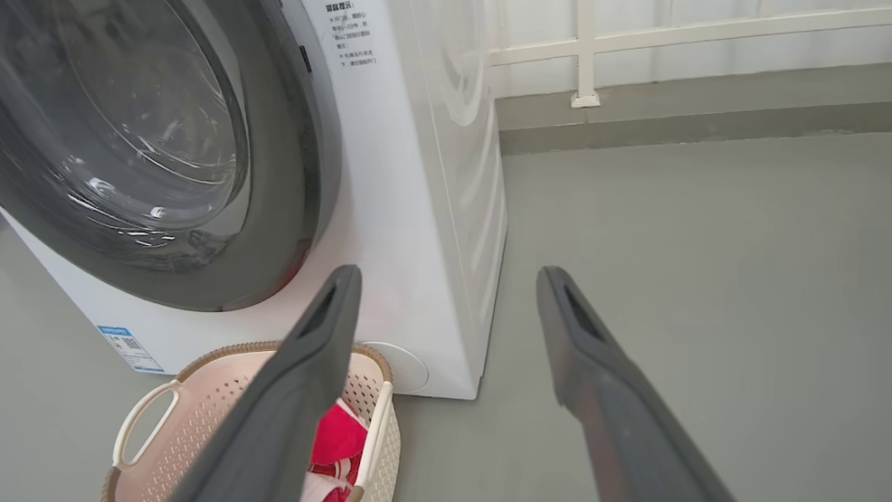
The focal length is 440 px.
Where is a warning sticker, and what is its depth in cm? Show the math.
Pixel: (345, 15)
Edges: (345, 1), (357, 66)
Size in the image = sqrt((357 - 345)**2 + (66 - 1)**2) = 66 px
Real size ~ 4.5 cm
Distance from the camera = focal length * real size / size in the image = 440 * 4.5 / 66 = 30.0 cm
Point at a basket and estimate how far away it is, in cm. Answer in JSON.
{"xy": [207, 386], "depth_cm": 54.7}
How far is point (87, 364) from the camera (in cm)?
78.9
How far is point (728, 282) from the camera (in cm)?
64.1
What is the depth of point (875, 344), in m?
0.507
